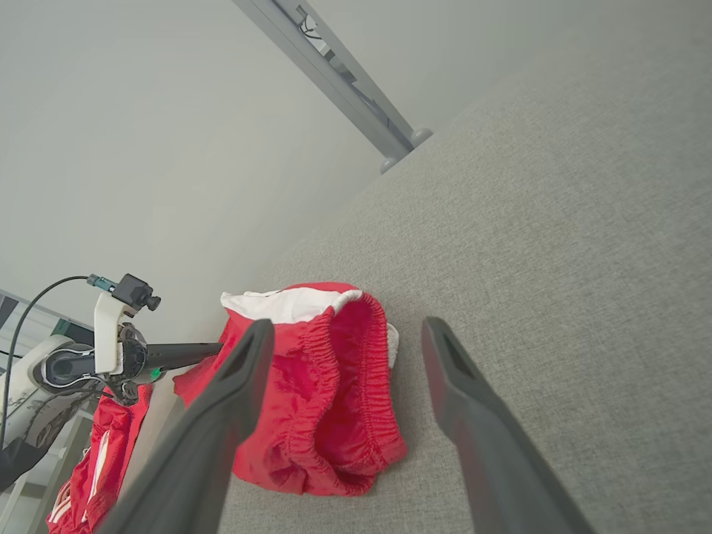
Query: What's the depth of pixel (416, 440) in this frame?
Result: 18.7 centimeters
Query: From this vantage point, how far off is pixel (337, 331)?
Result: 20.4 centimeters
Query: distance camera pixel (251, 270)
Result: 87.8 centimeters
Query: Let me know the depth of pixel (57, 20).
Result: 49.3 centimeters
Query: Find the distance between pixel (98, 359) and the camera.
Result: 33.4 centimeters
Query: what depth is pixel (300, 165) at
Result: 67.8 centimeters
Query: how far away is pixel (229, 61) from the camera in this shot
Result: 54.9 centimeters
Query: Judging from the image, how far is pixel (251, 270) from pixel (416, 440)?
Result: 75.2 centimeters
